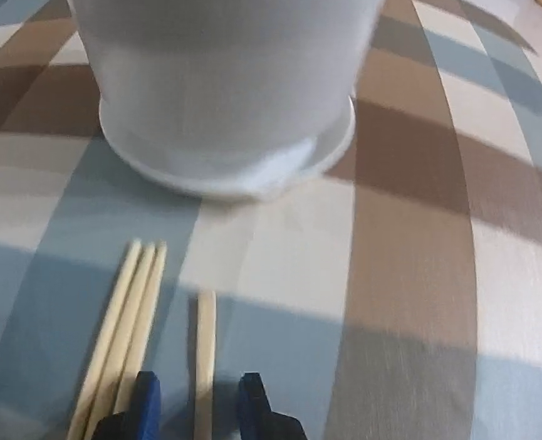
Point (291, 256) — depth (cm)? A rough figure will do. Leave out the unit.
15

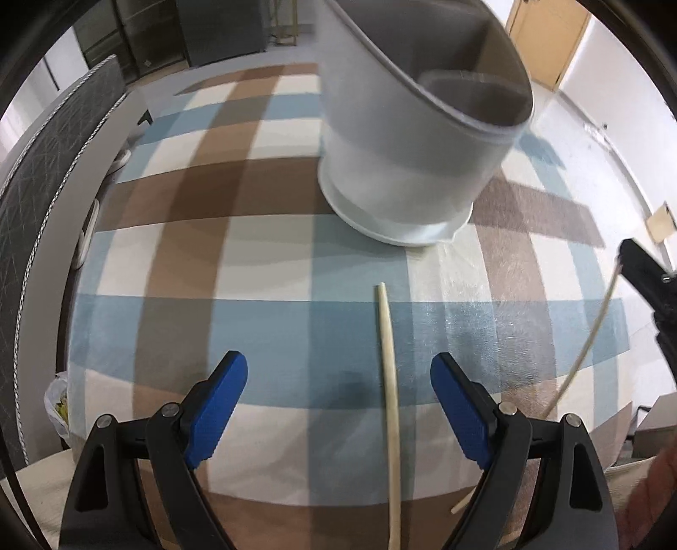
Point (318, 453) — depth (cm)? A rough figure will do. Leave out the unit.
12

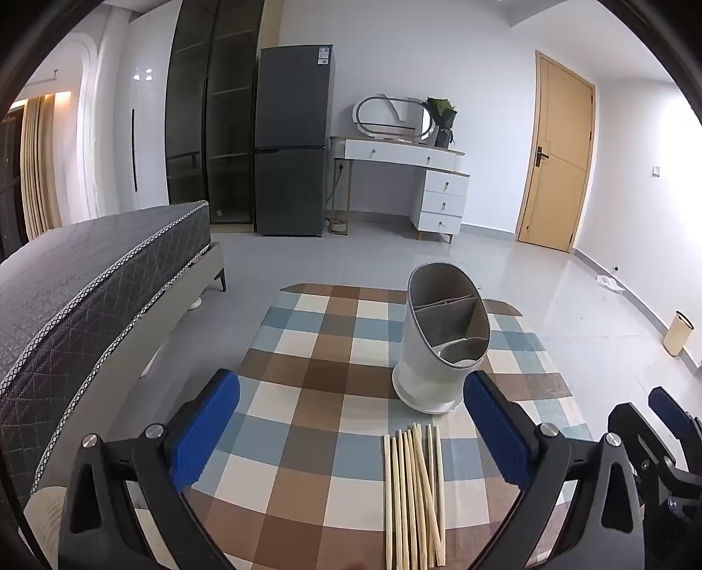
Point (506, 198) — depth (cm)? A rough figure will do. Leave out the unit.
216

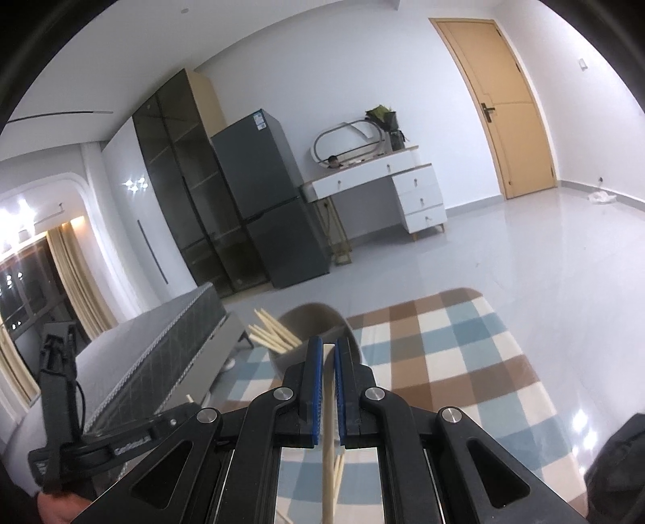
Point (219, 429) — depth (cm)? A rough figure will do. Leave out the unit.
6

